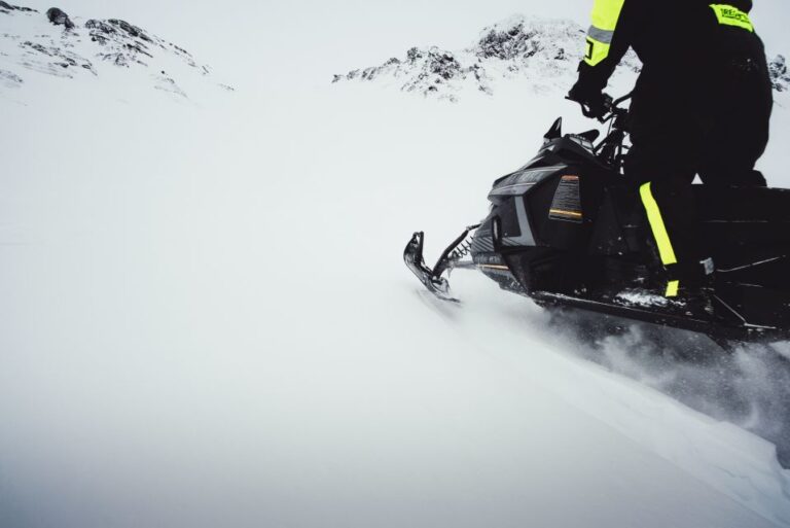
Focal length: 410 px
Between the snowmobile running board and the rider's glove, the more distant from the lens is the rider's glove.
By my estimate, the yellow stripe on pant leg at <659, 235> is 4 feet from the camera.
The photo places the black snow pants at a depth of 4 feet.
